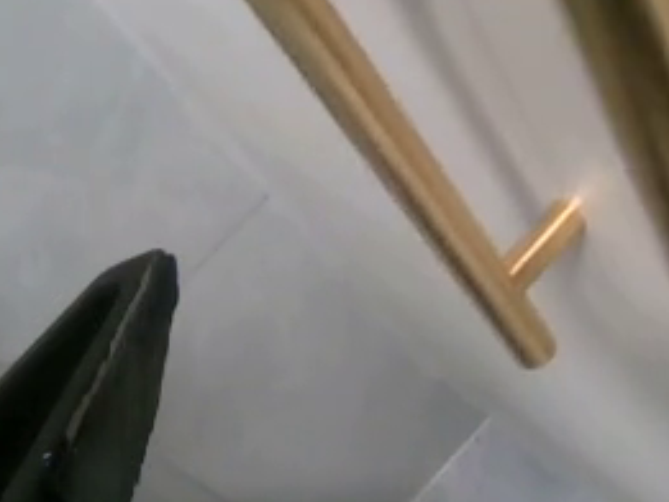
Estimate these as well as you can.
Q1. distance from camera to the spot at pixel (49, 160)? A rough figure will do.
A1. In this image, the depth of the spot at pixel (49, 160) is roughly 0.51 m.

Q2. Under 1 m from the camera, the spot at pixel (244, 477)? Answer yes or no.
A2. Yes.

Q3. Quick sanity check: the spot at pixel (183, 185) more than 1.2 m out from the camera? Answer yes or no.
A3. No.

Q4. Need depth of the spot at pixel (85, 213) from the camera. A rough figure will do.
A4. The spot at pixel (85, 213) has a depth from the camera of 0.53 m.

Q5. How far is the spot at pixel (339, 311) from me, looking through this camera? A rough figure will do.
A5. In this image, the depth of the spot at pixel (339, 311) is roughly 0.67 m.

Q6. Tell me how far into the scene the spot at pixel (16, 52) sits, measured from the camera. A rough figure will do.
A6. The camera is separated from the spot at pixel (16, 52) by 0.48 m.

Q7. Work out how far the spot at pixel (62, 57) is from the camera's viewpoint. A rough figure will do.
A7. The spot at pixel (62, 57) lies at roughly 0.49 m from the camera.

